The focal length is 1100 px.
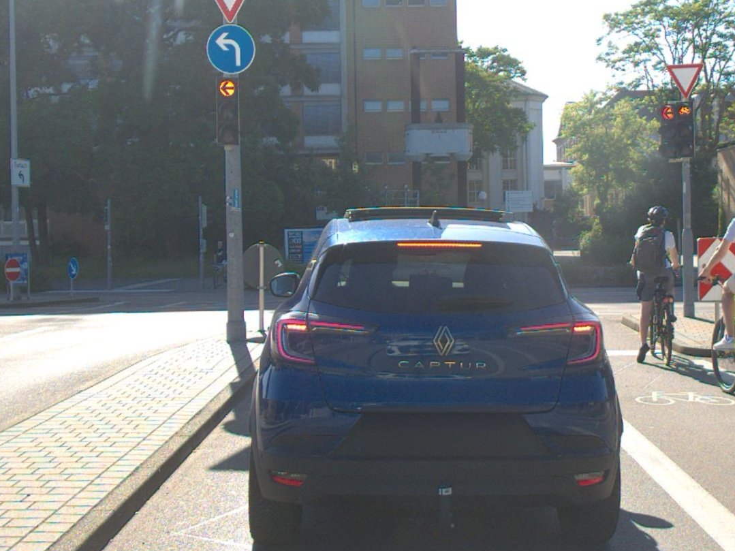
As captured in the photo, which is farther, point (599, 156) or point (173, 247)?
point (599, 156)

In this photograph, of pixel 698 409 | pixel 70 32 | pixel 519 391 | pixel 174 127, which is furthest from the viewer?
pixel 174 127

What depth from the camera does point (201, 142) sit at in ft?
174

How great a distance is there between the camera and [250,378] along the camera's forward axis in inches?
416

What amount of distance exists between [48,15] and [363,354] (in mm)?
48945

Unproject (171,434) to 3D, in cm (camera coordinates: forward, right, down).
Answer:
(766, -133, 103)

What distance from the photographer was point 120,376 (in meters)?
10.6

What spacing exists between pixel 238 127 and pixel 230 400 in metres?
45.1

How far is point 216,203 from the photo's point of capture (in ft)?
175

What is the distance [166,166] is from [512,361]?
47.8 meters

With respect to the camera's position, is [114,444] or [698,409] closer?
[114,444]

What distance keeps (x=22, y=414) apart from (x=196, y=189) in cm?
4406

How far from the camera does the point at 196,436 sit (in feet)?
25.1

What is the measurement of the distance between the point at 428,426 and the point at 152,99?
5077 centimetres

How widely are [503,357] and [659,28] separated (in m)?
71.5

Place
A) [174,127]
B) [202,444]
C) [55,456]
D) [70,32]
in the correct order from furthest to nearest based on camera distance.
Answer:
[174,127] > [70,32] > [202,444] > [55,456]

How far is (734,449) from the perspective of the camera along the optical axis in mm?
7614

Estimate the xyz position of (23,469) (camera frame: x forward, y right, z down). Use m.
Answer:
(6.59, -2.00, 1.08)

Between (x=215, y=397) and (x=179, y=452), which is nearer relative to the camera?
(x=179, y=452)

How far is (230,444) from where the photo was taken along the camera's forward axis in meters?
7.85

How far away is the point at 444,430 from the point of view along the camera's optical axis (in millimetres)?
4879

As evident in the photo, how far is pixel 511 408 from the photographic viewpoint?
191 inches

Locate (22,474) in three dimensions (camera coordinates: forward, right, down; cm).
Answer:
(646, -197, 108)
